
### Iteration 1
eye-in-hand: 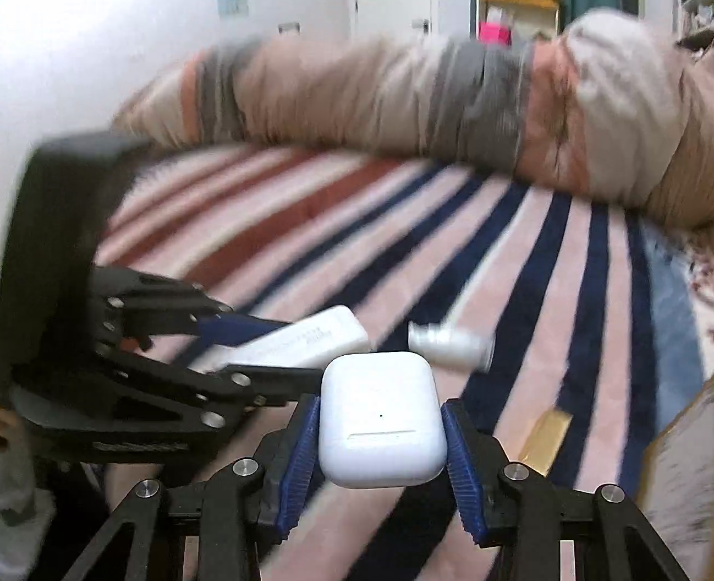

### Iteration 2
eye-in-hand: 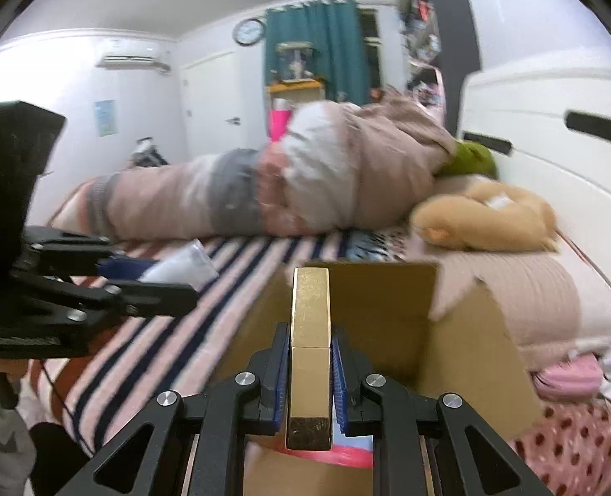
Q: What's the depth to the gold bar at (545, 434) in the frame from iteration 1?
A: 166 millimetres.
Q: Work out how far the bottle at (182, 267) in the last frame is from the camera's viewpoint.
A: 128 millimetres.
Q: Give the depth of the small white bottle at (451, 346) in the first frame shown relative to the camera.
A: 223 millimetres.
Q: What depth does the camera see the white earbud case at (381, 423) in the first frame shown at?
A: 99 millimetres.
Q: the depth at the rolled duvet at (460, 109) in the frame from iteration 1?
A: 457 millimetres.
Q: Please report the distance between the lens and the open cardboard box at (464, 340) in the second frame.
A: 167 millimetres.
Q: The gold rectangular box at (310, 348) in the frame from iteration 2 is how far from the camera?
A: 101 millimetres.
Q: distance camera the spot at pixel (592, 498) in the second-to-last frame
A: 57 millimetres.
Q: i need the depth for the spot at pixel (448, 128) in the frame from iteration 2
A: 1156 millimetres.
